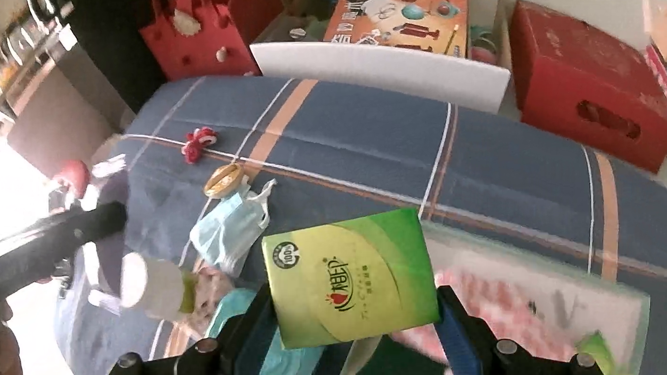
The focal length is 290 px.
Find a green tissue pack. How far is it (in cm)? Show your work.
Pixel: (354, 279)
Edge pixels: (272, 296), (430, 264)
Span in the image = sqrt((430 - 272)**2 + (296 - 264)**2) = 161 px
True span ~ 6.2 cm
Depth = focal length * true span / span in the image = 290 * 6.2 / 161 = 11.2 cm
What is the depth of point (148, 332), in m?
0.266
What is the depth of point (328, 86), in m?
0.388
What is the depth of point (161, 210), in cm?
33.1
